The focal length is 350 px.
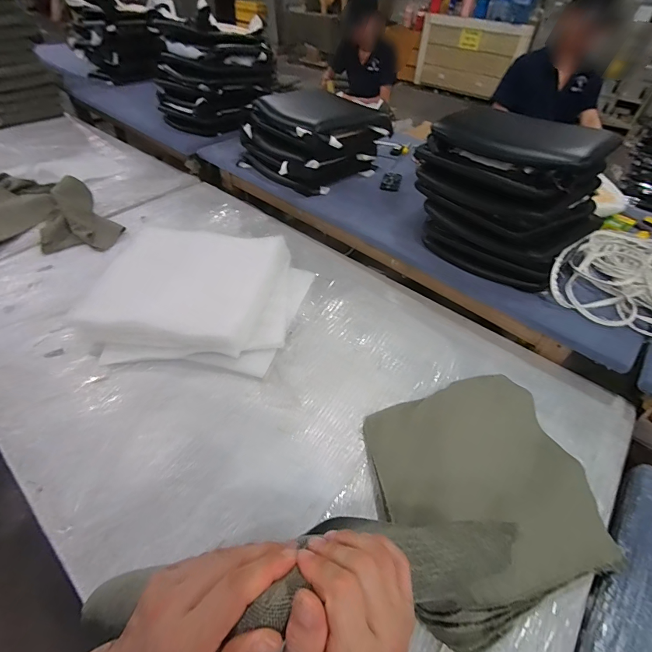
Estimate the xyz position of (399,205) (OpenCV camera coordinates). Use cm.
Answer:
(30.3, -49.9, 143.8)

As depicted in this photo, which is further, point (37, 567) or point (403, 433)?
point (37, 567)

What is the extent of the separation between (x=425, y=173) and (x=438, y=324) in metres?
0.486

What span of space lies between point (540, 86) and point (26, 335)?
7.850 ft

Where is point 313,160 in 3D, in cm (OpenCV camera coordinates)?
(-5.1, -65.1, 136.6)

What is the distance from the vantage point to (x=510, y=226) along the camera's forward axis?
0.972 metres

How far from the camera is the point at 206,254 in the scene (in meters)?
1.209

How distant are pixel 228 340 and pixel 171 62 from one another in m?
1.616

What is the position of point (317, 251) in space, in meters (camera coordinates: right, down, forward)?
(-0.035, -0.302, 1.415)

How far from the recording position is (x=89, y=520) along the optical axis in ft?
2.470

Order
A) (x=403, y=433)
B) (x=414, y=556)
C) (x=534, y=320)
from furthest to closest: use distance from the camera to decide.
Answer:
(x=534, y=320) > (x=403, y=433) > (x=414, y=556)

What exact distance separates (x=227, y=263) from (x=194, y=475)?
682 mm

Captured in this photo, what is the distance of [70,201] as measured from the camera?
57.45 inches

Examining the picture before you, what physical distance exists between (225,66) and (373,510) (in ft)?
6.558

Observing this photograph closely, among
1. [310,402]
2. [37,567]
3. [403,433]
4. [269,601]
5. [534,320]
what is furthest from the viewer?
[37,567]

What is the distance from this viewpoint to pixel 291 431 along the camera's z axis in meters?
0.897

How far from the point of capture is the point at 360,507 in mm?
775

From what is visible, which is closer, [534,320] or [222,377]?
[222,377]

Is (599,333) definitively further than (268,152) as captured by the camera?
No

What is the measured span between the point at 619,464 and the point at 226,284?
1177 mm

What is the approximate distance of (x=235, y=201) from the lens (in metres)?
1.668

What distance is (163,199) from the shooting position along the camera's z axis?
169.7 cm

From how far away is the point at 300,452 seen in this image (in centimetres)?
86.2
